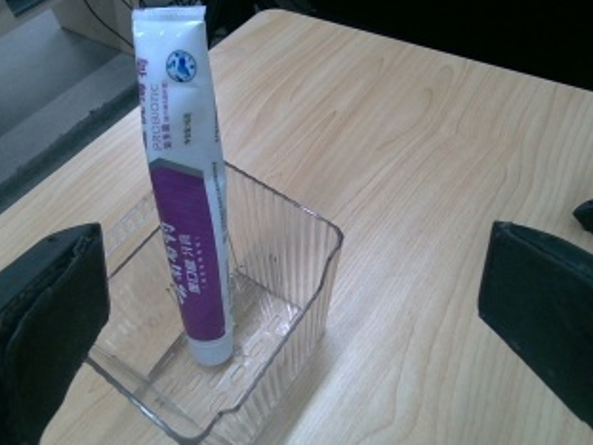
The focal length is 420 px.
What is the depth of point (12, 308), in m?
0.060
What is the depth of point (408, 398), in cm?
23.7
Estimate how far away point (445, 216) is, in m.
0.306
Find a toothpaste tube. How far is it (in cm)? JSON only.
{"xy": [176, 88], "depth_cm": 16.0}
